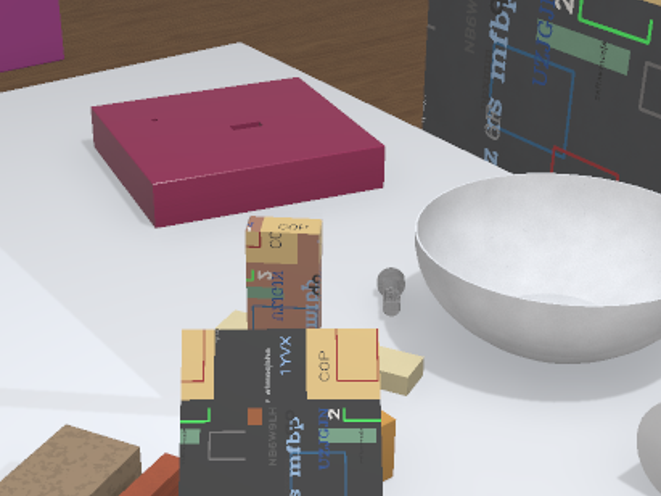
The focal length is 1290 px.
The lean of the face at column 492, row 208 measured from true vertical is 19°.
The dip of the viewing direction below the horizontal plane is 27°.
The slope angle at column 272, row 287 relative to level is 90°.
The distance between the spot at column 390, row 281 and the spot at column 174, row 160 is 18.5 cm.
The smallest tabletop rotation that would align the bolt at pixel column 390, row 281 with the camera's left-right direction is 88°.
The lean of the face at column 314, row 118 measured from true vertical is 90°.
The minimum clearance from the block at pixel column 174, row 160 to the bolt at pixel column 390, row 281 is 12.7 cm.
